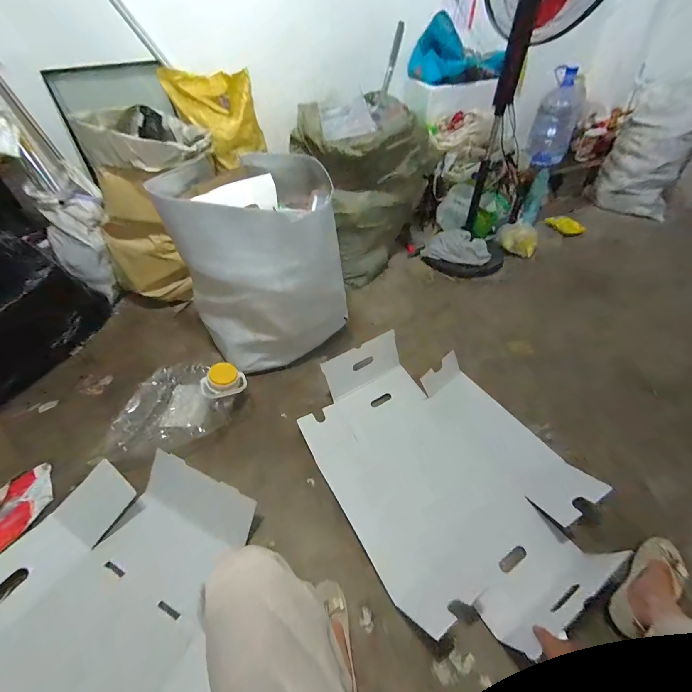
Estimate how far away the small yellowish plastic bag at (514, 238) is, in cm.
159.6
